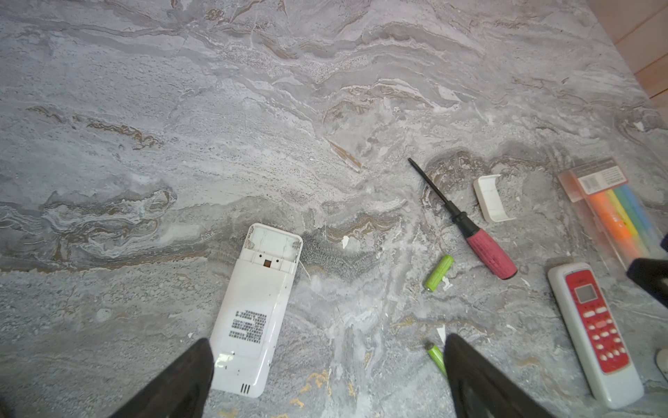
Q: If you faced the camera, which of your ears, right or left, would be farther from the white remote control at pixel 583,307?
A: right
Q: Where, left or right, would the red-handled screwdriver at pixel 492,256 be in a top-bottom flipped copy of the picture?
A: right
